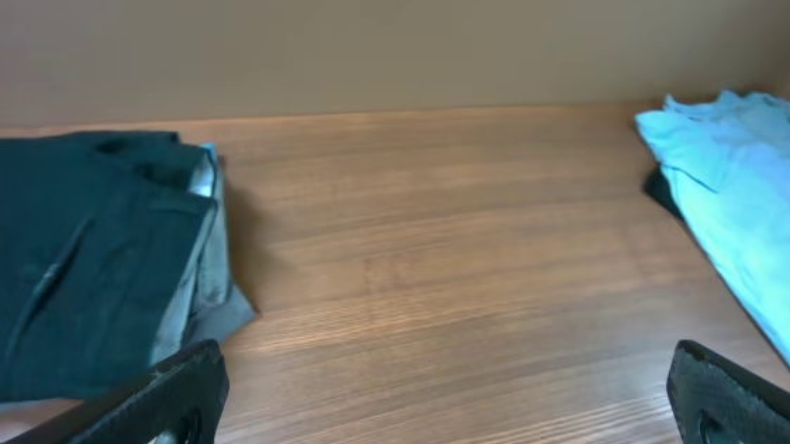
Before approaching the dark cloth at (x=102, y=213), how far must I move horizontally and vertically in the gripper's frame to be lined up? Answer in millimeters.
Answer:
310 mm to the left, then 114 mm down.
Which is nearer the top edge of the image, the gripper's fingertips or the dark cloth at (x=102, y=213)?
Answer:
The dark cloth at (x=102, y=213).
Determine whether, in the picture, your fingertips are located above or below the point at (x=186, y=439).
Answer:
Above.
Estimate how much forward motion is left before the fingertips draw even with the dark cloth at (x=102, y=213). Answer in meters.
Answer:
About 0.284 m.
